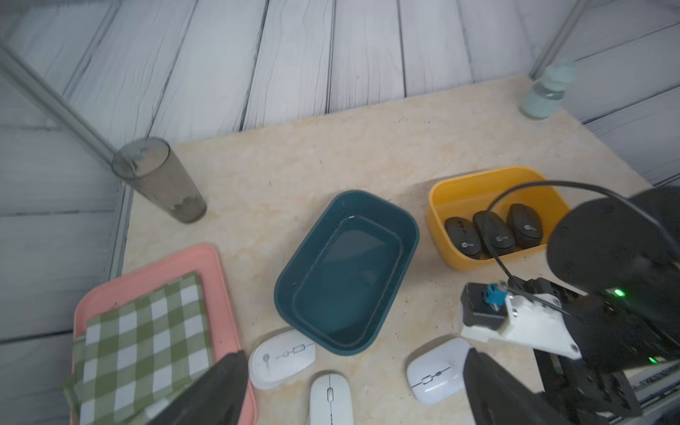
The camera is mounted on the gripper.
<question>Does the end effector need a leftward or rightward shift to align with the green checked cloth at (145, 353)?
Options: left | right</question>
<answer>left</answer>
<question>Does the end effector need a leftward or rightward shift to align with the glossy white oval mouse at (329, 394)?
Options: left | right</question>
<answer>left</answer>
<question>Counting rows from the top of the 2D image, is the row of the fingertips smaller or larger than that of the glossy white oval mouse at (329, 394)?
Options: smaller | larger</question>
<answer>smaller</answer>
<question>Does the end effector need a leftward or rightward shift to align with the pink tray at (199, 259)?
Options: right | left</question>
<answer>left</answer>
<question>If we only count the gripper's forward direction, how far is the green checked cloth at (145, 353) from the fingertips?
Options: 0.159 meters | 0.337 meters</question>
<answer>0.159 meters</answer>
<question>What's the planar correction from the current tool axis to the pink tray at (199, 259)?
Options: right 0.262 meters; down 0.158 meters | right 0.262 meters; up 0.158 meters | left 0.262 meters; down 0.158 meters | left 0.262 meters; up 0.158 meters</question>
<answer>left 0.262 meters; down 0.158 meters</answer>
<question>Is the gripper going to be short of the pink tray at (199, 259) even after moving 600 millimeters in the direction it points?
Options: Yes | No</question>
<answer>No</answer>
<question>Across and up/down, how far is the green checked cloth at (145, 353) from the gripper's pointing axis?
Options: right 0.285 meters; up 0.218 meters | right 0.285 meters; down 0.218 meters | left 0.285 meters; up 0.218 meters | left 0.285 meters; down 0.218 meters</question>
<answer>left 0.285 meters; down 0.218 meters</answer>
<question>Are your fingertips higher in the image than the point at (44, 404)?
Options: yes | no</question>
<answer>yes</answer>
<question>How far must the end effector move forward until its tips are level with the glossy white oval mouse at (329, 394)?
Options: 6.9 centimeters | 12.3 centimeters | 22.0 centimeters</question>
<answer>12.3 centimeters</answer>
